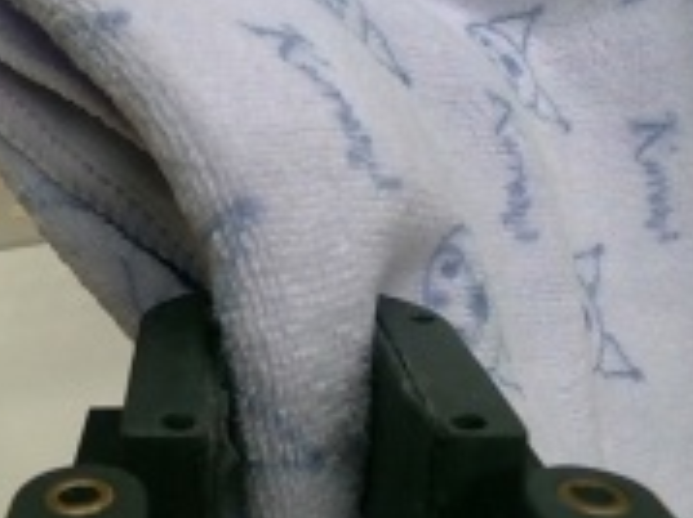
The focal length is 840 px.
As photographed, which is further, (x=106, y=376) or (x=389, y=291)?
(x=106, y=376)

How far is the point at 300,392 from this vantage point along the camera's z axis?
90mm

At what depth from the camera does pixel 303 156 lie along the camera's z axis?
9.5 cm

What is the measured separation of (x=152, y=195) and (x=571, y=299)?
8.7 cm

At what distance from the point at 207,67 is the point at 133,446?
1.68 inches

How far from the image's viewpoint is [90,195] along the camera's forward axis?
0.105 m

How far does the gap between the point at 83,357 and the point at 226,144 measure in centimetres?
27.2

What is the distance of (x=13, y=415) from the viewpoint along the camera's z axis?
30.5cm

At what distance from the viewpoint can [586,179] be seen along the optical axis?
0.590 feet

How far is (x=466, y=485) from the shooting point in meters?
0.078

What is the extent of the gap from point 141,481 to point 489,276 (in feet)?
0.279

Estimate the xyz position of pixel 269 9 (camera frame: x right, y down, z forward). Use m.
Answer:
(-0.010, -0.032, 0.111)

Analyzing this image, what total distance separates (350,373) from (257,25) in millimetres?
44

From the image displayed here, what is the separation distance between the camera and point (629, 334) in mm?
177

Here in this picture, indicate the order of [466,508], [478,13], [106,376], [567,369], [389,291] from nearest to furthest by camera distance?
[466,508]
[389,291]
[567,369]
[478,13]
[106,376]

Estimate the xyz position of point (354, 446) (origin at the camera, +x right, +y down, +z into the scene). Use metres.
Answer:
(0.001, 0.021, 0.095)

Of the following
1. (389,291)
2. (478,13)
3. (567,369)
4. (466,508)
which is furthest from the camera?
(478,13)

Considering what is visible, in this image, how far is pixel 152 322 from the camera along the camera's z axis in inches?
3.72

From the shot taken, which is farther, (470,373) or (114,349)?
(114,349)

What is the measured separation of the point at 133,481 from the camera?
0.069 metres

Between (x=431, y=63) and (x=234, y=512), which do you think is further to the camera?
(x=431, y=63)

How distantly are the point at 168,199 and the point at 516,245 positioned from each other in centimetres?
7.1

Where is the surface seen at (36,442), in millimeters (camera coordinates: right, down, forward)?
(-117, 69, 300)
